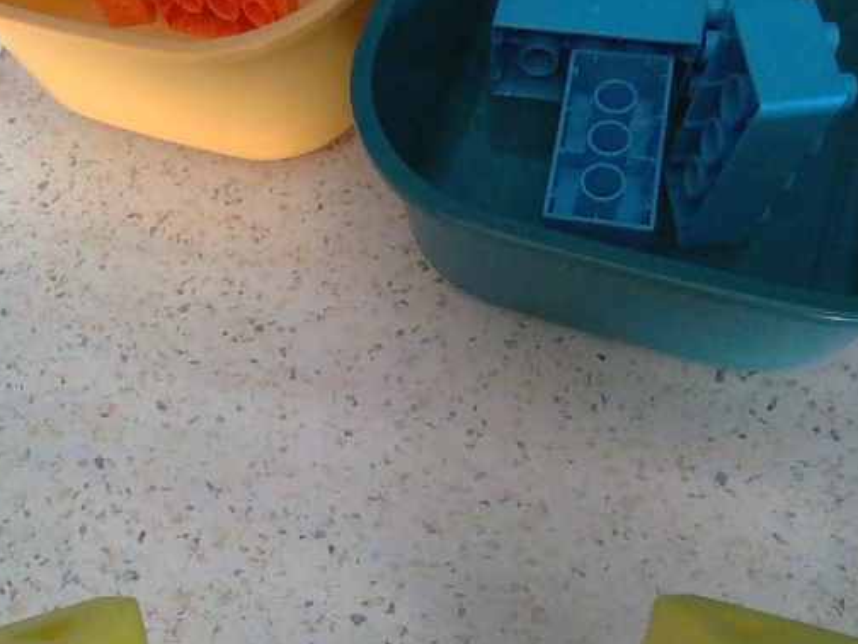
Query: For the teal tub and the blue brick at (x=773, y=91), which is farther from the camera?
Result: teal tub
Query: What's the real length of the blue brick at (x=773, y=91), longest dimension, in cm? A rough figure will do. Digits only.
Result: 6
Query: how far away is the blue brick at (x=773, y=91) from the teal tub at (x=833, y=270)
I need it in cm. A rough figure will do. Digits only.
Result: 7
